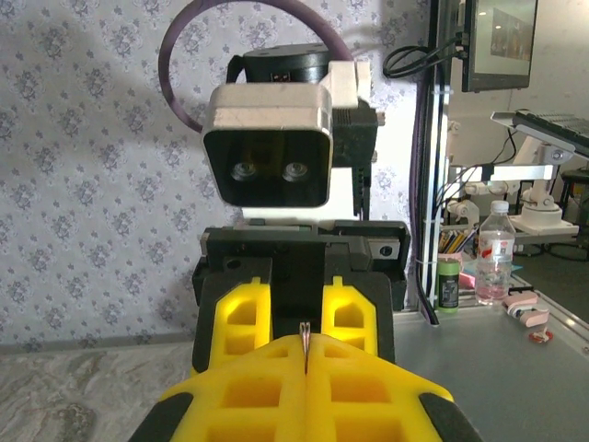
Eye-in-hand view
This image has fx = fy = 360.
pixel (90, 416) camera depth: 533 mm
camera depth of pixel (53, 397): 573 mm
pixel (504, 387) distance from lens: 556 mm
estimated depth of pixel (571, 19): 2323 mm
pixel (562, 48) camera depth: 2377 mm
